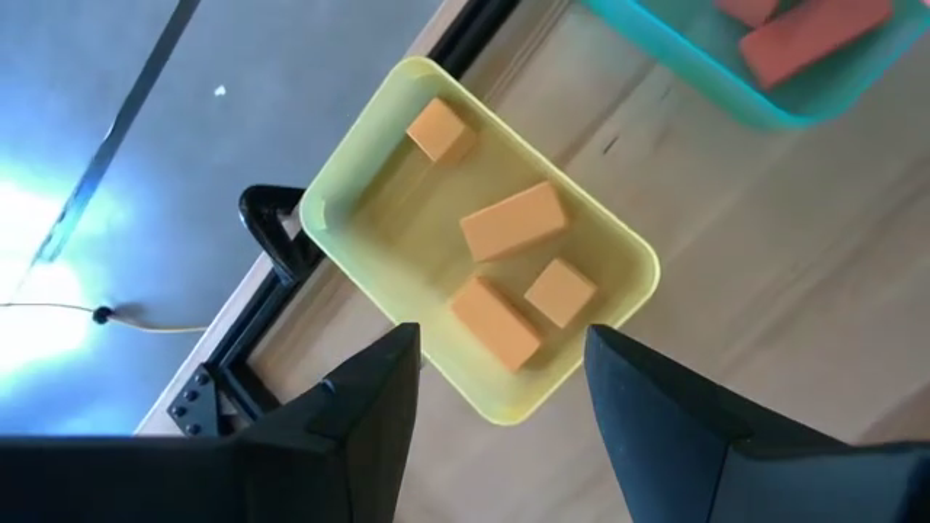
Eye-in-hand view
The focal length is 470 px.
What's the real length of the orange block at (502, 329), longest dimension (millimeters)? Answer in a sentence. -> I'd say 61 millimetres.
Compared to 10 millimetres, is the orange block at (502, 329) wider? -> Yes.
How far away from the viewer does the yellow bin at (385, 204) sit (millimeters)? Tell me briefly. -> 341 millimetres from the camera.
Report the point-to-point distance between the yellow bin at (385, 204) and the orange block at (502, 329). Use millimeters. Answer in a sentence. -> The distance is about 124 millimetres.
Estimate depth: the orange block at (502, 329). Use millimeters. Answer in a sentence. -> The orange block at (502, 329) sits about 300 millimetres away.
